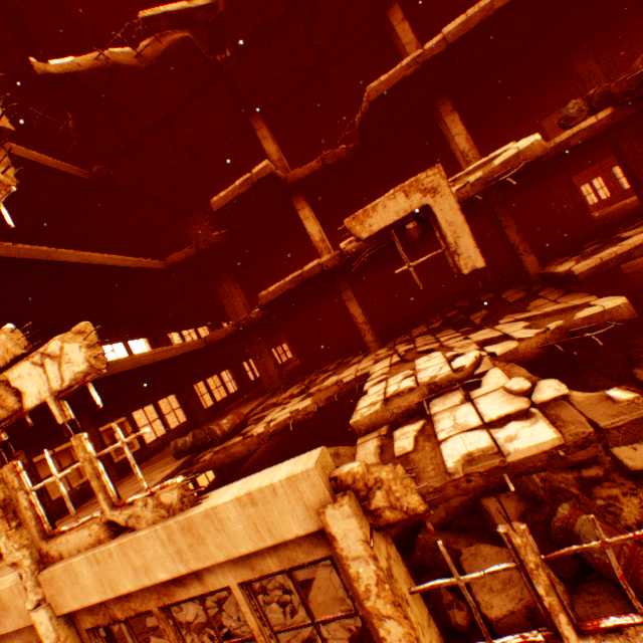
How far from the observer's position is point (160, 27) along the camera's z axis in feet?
24.0

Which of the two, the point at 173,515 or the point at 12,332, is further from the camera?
the point at 12,332

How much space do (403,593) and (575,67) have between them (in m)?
15.3

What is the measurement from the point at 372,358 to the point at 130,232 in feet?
37.3

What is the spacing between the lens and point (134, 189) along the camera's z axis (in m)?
11.1

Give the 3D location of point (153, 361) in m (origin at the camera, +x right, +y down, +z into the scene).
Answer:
(-4.56, 1.08, 8.71)

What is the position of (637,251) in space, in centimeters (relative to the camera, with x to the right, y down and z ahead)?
(665, -147, 677)

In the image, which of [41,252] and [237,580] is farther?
[41,252]

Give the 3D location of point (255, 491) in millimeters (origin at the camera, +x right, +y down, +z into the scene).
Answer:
(-751, 1943, 3668)

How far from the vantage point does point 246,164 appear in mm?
12969

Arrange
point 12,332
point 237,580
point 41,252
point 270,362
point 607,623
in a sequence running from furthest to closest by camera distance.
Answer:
1. point 270,362
2. point 41,252
3. point 12,332
4. point 237,580
5. point 607,623

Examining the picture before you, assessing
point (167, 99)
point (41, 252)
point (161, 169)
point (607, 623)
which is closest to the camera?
point (607, 623)

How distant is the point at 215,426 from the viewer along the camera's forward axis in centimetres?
827

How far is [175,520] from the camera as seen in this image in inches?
157

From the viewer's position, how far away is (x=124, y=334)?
46.8 ft

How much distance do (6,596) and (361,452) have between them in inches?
235

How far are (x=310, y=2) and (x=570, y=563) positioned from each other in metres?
12.2

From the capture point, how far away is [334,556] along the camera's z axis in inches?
143

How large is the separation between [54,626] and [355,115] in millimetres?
16526

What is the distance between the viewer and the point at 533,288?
8.95m

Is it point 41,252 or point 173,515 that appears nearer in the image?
point 173,515

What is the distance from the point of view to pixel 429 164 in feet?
46.5

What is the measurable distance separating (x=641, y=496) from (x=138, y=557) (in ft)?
22.7
